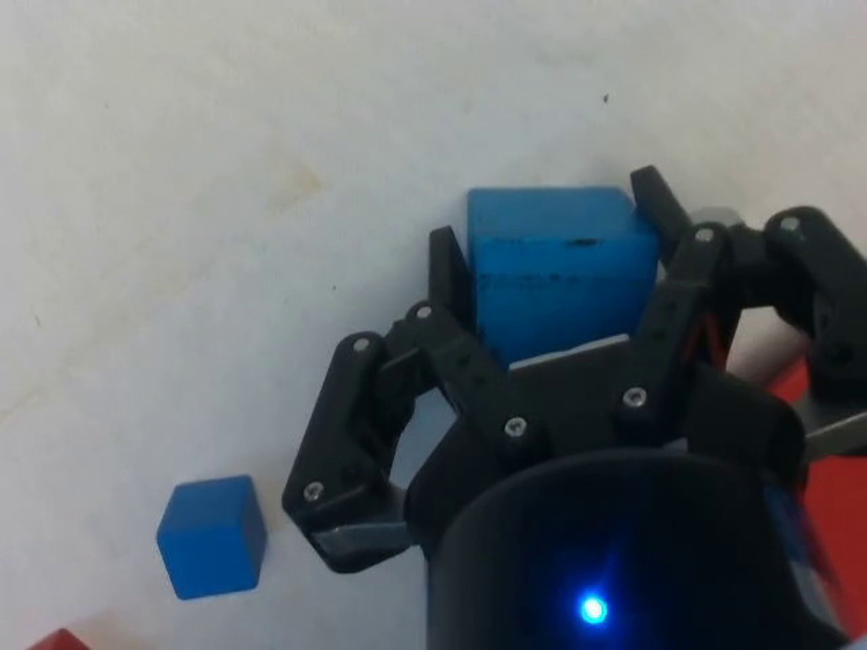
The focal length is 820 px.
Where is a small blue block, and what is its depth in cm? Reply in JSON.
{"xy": [212, 534], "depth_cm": 27.9}
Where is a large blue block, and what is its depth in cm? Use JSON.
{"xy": [564, 257], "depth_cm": 21.5}
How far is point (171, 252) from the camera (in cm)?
26.8
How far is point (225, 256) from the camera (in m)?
0.270
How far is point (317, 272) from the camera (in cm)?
27.4
